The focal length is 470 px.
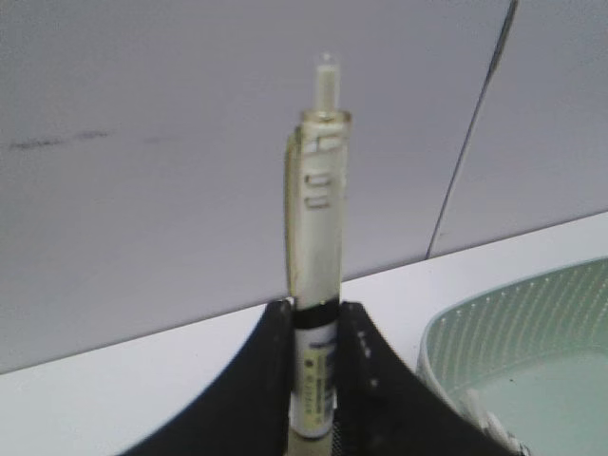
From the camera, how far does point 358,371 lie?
8.5cm

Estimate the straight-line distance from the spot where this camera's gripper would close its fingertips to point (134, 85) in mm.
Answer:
160

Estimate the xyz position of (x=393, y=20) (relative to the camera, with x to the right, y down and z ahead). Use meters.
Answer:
(0.048, -0.101, 0.250)

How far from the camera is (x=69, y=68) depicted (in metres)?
0.204

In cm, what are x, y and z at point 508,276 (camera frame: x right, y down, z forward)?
(17.6, 5.7, 40.5)

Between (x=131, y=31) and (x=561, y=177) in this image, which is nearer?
(x=131, y=31)

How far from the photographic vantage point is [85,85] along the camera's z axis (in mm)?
211

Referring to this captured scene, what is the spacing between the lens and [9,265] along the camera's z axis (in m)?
0.253

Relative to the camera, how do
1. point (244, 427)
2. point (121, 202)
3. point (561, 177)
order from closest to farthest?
point (244, 427), point (121, 202), point (561, 177)

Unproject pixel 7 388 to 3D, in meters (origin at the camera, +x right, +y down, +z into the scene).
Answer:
(-0.189, 0.113, 0.300)

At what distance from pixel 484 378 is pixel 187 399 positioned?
0.199m

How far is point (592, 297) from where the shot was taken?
1.042 ft

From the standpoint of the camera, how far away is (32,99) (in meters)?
0.206

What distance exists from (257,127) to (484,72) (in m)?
0.152

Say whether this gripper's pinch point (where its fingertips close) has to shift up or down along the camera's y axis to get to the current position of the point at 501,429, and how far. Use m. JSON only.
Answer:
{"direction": "down", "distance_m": 0.085}

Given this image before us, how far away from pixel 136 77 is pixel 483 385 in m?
0.288

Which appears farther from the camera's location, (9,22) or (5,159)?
(5,159)

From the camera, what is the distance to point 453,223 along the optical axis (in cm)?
40.0

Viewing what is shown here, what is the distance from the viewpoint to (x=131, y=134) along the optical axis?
235mm

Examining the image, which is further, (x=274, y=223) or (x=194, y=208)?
(x=274, y=223)

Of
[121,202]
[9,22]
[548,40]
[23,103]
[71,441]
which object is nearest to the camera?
[9,22]

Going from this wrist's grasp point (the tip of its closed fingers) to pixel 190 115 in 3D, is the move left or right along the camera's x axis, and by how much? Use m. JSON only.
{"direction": "left", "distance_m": 0.061}

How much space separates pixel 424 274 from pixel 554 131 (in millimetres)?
152

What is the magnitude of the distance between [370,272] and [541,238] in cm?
17.5

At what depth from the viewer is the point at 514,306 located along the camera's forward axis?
0.957ft

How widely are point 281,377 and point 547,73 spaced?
31.5 cm

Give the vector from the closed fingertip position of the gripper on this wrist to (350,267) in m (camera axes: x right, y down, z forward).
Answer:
(0.035, 0.011, 0.264)
